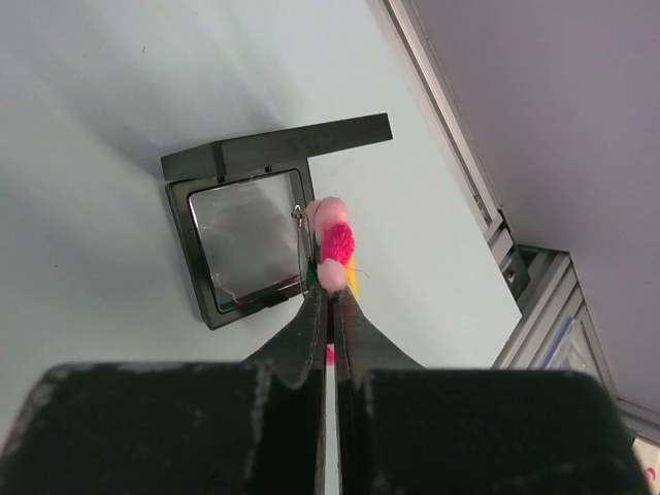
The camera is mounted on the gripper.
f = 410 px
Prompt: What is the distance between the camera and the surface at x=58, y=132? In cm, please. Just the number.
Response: 15

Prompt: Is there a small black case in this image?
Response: Yes

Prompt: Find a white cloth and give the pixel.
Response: White cloth not found

